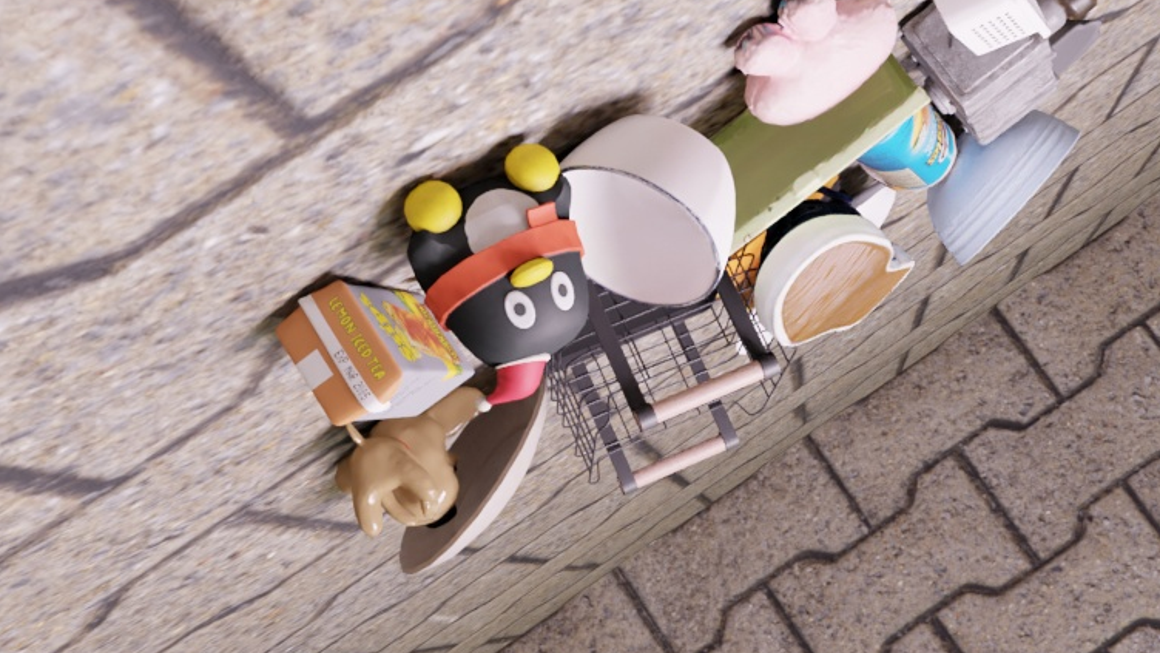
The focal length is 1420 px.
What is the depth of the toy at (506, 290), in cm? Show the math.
Endpoints: (437, 179), (523, 400)
Real span ≈ 13.0 cm
Span in the image = √((523 − 437)² + (400 − 179)²) = 237 px
Distance from the camera = focal length × real span ÷ span in the image = 1420 × 13.0 ÷ 237 = 77.9 cm
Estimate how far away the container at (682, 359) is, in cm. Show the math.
Endpoints: (558, 412), (757, 320)
Real span ≈ 17.1 cm
Span in the image = √((757 − 558)² + (412 − 320)²) = 219 px
Distance from the camera = focal length × real span ÷ span in the image = 1420 × 17.1 ÷ 219 = 110.9 cm
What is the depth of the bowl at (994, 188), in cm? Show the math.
Endpoints: (1062, 120), (945, 249)
Real span ≈ 14.7 cm
Span in the image = √((1062 − 945)² + (249 − 120)²) = 174 px
Distance from the camera = focal length × real span ÷ span in the image = 1420 × 14.7 ÷ 174 = 120.0 cm
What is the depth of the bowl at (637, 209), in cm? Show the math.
Endpoints: (647, 115), (647, 304)
Real span ≈ 11.1 cm
Span in the image = 304 − 115 = 189 px
Distance from the camera = focal length × real span ÷ span in the image = 1420 × 11.1 ÷ 189 = 83.4 cm
